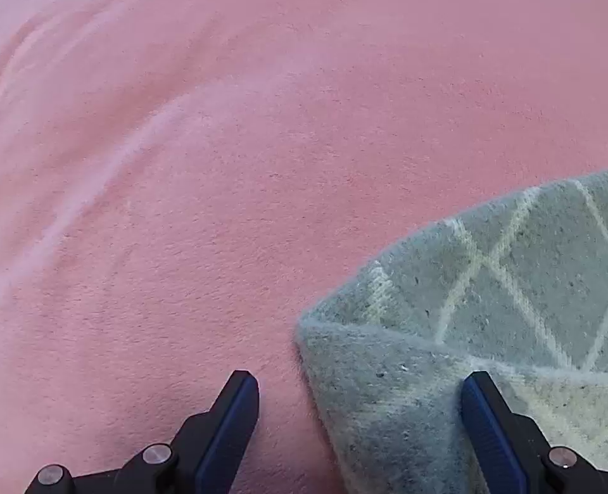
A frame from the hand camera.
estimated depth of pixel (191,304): 14.2 cm
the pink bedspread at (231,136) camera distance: 17.4 cm
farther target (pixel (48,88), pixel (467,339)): pixel (48,88)
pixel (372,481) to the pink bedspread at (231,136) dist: 15.4 cm
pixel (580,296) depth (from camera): 14.1 cm
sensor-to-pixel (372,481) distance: 11.2 cm
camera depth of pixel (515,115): 19.2 cm
